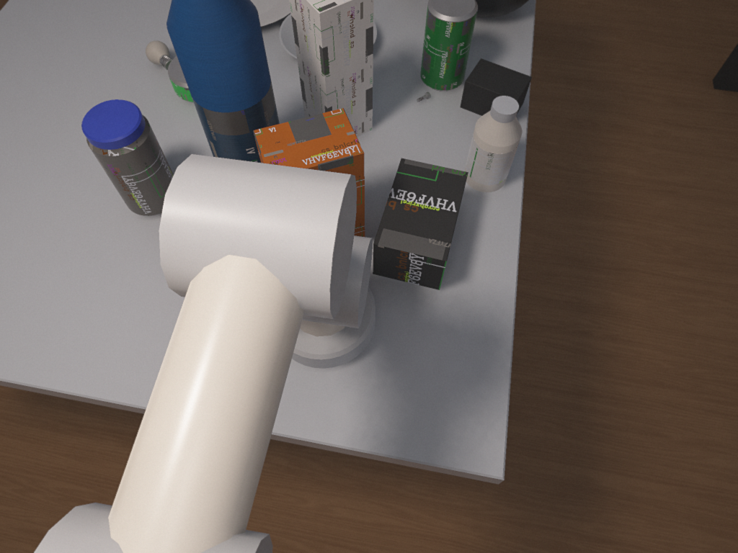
[request] How much more distant from the viewpoint is the bulb at (158,53) than the box at (419,223)? Roughly is fine.
[reply] by 20 cm
[request] Tell me how far into the scene point (623,19) sits, measured from the camera. Roughly is fine.
[reply] 210 cm.
[request] How far back from the lens is the jar at (129,154)? Roughly is fine.
[reply] It's about 60 cm away.
[request] I need to know: is the can at (447,42) nearer the camera than point (189,529) is? Answer yes or no.
[reply] No.
[request] Which is farther out, point (267,289) or point (469,198)?
[reply] Point (469,198), it's more distant.
[request] What is the depth value of point (202,56)? Roughly is fine.
[reply] Around 51 cm.
[request] So how far is the can at (447,42) from point (721,32)? Roughly is fine.
[reply] Close to 192 cm.
[request] depth from camera for point (429,519)
Roughly is fine.
[reply] 123 cm from the camera.
